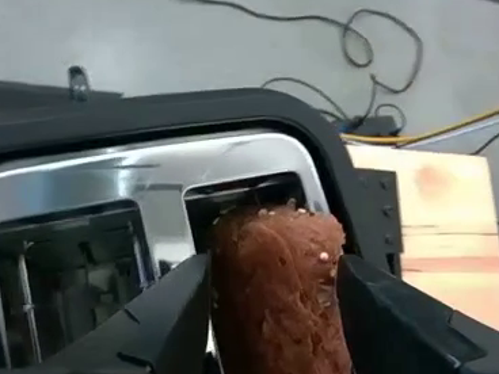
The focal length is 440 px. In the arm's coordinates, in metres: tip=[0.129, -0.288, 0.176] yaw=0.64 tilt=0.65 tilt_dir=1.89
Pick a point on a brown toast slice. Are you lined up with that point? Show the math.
Brown toast slice: at (282, 317)
Where the gripper would land if lowered straight down: (287, 279)
Error right in the picture ≈ 0.000 m
Error up in the picture ≈ -0.009 m
Picture right, in the arm's axes = (cos(yaw), sin(yaw)) = (cos(0.64), sin(0.64)) = (0.802, 0.597)
Picture up, in the arm's axes = (-sin(yaw), cos(yaw)) = (-0.597, 0.802)
Move = error right × picture right + error up × picture up = 0.000 × (0.802, 0.597) + (-0.009) × (-0.597, 0.802) = (0.005, -0.007) m
Goal = tip + move = (0.129, -0.288) + (0.005, -0.007) = (0.134, -0.295) m
Length of the move = √(0.005² + (-0.007)²) = 0.009 m
Lined up (within 0.02 m)? 0.009 < 0.02, so yes
